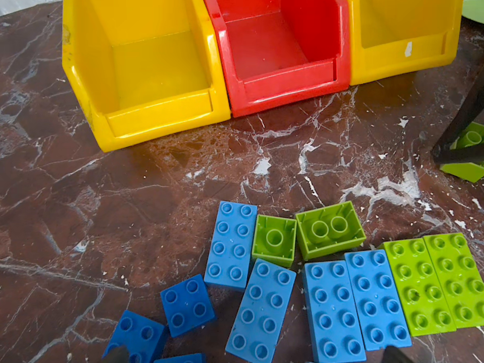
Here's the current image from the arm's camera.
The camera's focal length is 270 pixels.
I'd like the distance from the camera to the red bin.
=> approximately 0.357 m
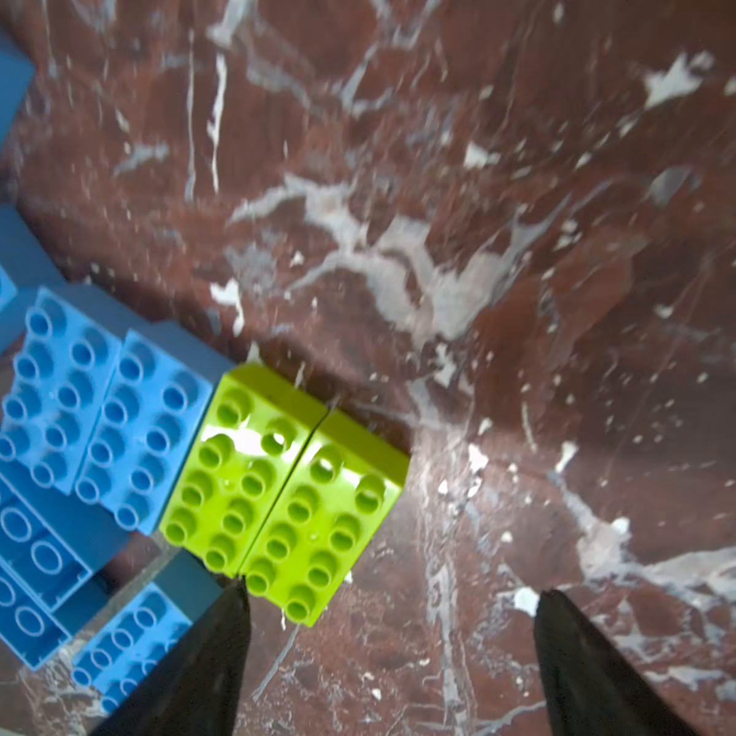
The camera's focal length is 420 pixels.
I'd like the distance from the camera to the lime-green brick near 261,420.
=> approximately 0.131 m
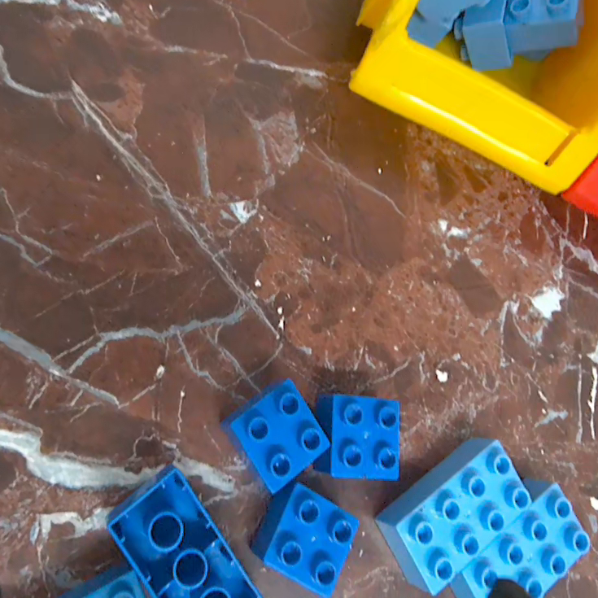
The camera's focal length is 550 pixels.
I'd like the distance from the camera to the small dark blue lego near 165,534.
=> approximately 0.206 m
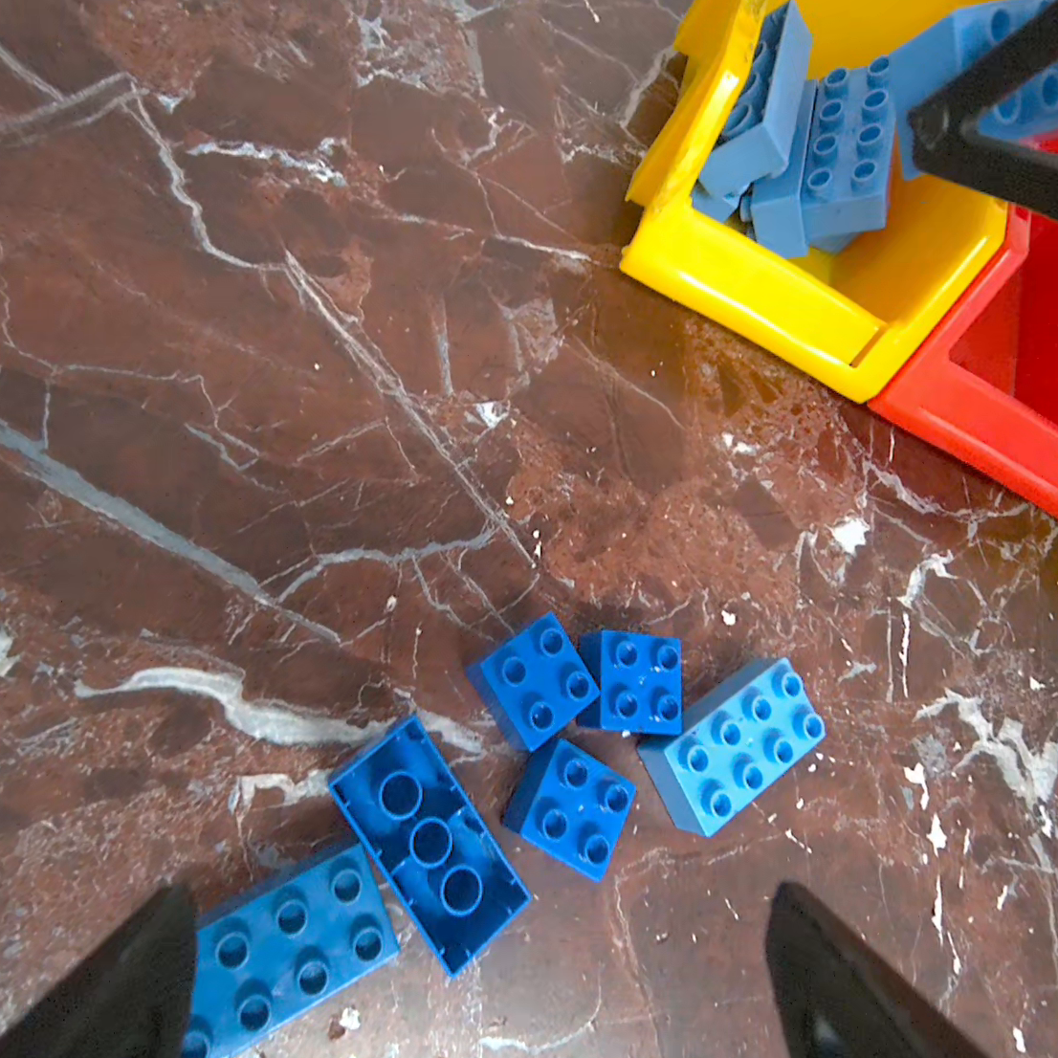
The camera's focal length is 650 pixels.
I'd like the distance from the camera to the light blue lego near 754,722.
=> approximately 0.235 m
